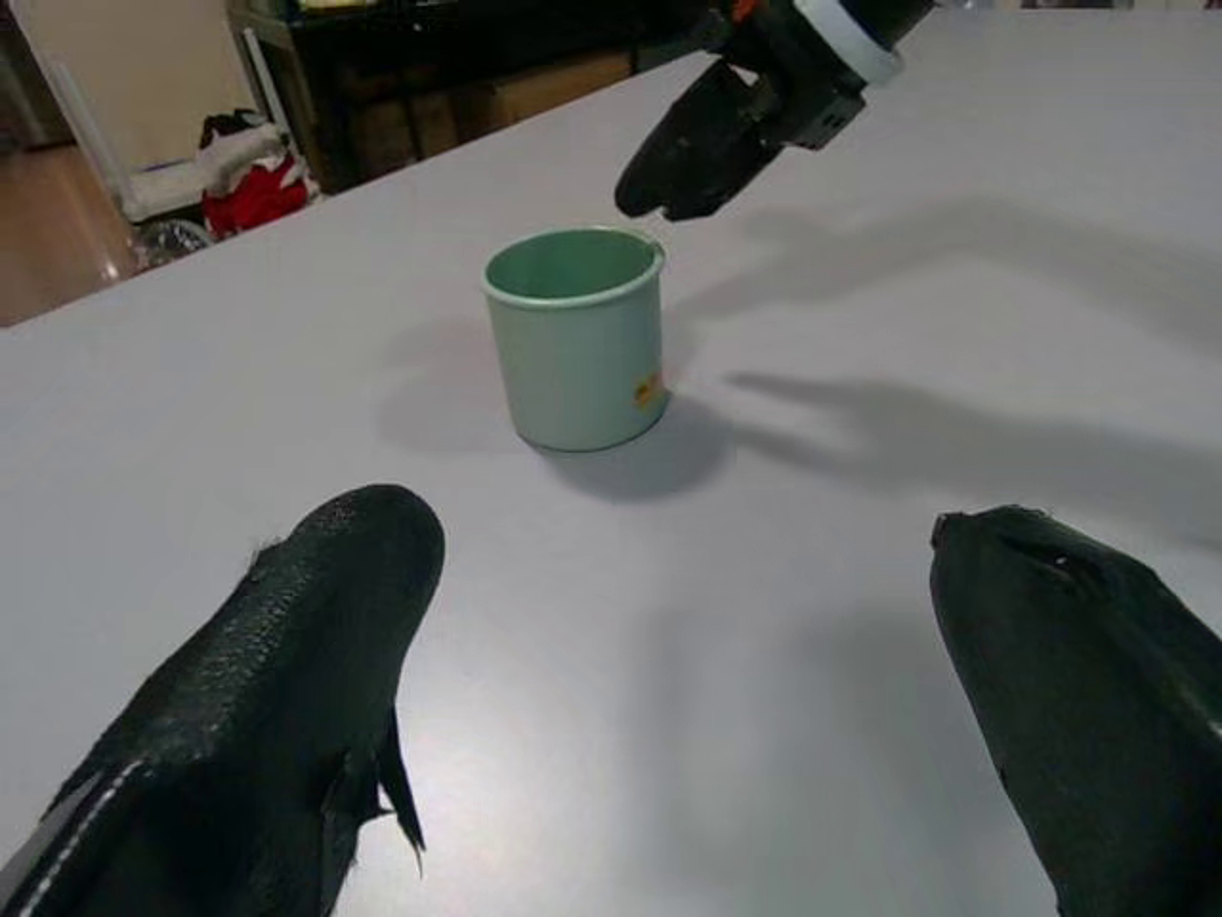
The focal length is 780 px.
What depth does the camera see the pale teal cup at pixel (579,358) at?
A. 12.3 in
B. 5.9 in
A. 12.3 in
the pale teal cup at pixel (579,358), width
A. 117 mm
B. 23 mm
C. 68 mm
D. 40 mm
C. 68 mm
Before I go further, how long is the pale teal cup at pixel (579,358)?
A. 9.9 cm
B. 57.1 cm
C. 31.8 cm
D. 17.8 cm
A. 9.9 cm
